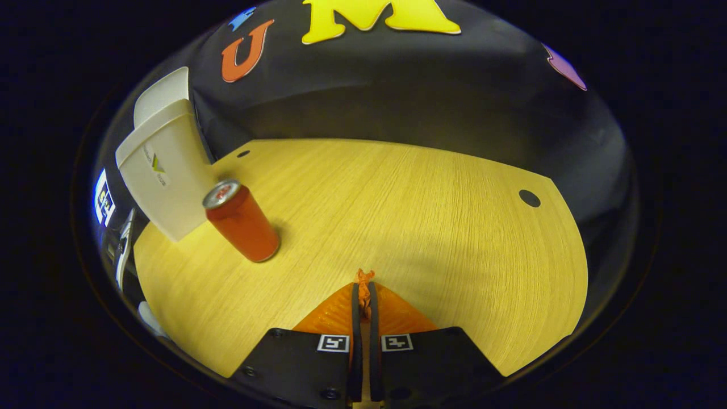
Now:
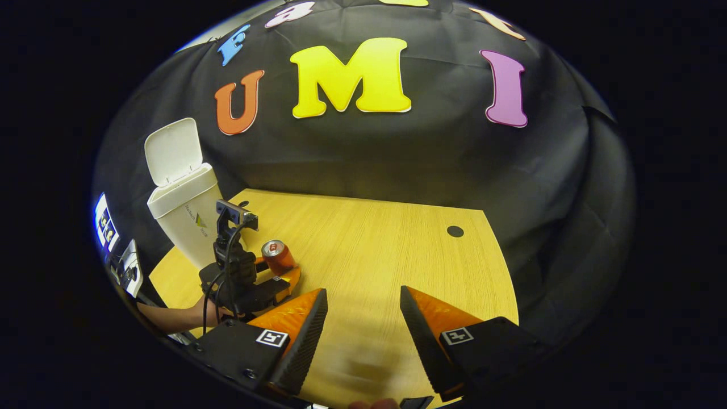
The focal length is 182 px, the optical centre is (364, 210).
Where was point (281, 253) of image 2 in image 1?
[231, 201]
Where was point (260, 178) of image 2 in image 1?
[268, 125]
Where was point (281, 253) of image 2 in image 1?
[230, 200]
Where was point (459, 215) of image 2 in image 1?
[530, 178]
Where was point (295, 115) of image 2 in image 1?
[305, 41]
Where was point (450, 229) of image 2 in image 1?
[522, 194]
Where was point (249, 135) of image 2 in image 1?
[252, 75]
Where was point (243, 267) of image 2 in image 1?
moved
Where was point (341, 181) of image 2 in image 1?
[366, 115]
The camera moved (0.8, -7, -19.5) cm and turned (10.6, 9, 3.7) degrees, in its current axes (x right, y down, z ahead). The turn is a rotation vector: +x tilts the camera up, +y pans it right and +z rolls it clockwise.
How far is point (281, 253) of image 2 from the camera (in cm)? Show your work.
Match in image 1: (230, 200)
Lens distortion: too large to triangulate
Depth ≈ 31.3 cm
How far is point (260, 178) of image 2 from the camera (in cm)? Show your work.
Match in image 1: (268, 125)
Lens distortion: too large to triangulate
Depth ≈ 67.8 cm
